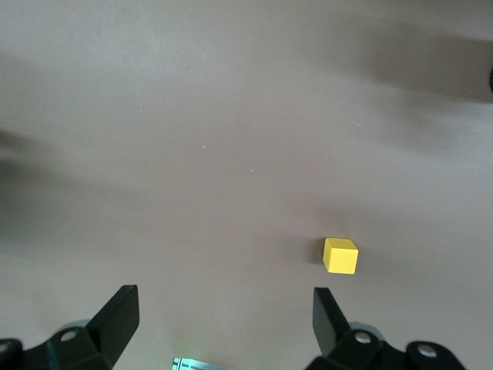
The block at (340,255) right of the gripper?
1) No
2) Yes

2) Yes

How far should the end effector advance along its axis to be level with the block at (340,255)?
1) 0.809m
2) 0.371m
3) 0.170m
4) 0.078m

2) 0.371m

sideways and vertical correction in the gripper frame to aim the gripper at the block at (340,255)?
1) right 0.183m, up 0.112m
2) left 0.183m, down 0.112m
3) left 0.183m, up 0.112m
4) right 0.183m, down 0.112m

4) right 0.183m, down 0.112m

